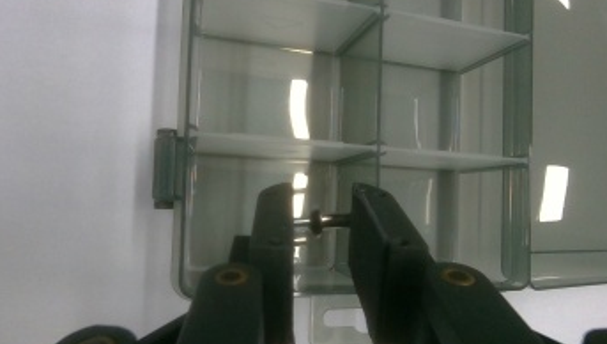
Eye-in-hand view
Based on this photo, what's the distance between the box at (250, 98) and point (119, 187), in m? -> About 0.061 m apart.
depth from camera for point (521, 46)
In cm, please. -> 15.2 cm, roughly.
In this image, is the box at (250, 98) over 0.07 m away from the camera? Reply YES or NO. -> YES
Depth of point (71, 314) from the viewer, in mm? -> 133 mm, roughly.
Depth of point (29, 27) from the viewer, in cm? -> I'd estimate 13.5 cm.
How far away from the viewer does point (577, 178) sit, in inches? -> It's 8.3 in away.
